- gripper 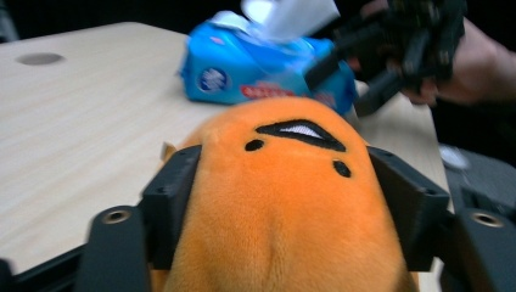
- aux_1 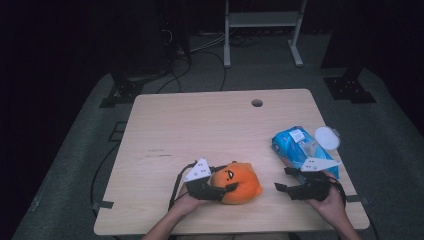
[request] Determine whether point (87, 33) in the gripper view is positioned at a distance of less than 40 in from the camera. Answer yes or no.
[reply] Yes
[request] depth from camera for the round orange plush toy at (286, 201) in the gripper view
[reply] Approx. 2.9 in
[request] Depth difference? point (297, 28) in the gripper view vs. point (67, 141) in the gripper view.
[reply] Approx. 2.5 in
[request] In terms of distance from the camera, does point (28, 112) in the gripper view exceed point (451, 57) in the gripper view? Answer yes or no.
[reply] Yes
